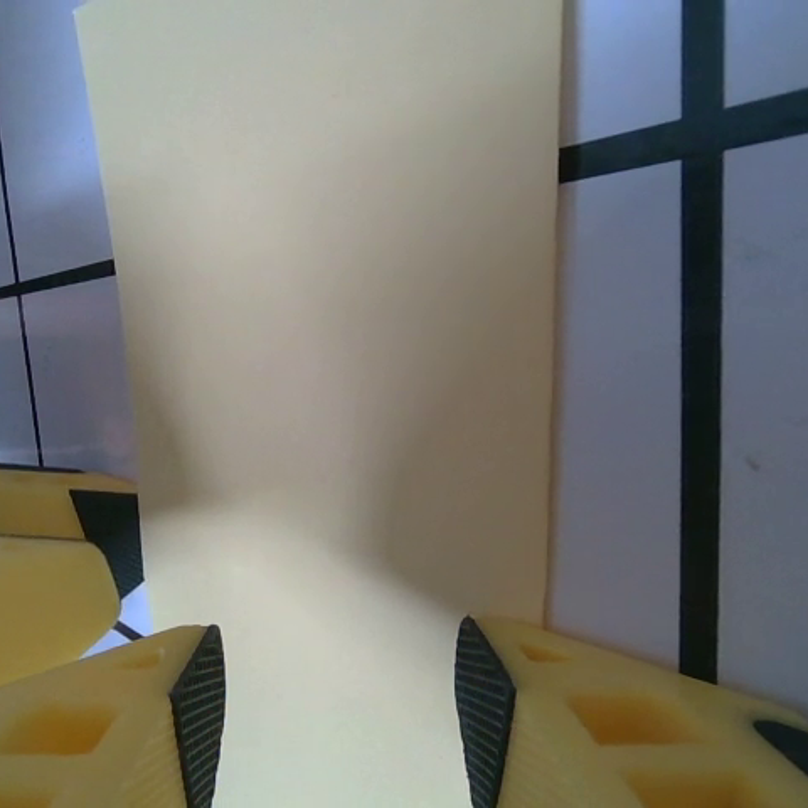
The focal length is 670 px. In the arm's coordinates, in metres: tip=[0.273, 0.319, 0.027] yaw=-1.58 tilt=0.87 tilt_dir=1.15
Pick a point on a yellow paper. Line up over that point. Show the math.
Yellow paper: at (330, 172)
Where the gripper would land: (418, 619)
Error right in the image ≈ -0.016 m
Error up in the image ≈ 0.069 m
Image right, in the arm's axes = (cos(yaw), sin(yaw)) = (cos(-1.58), sin(-1.58)) = (-0.009, -1.000)
Image up, in the arm's axes = (-sin(yaw), cos(yaw)) = (1.000, -0.009)
Move = error right × image right + error up × image up = -0.016 × (-0.009, -1.000) + 0.069 × (1.000, -0.009) = (0.069, 0.015) m
Target = tip + move = (0.273, 0.319) + (0.069, 0.015) = (0.342, 0.334) m
Distance to move = √(0.069² + 0.015²) = 0.071 m
Lined up to begin with (within 0.02 m)? 0.071 ≥ 0.02, so no
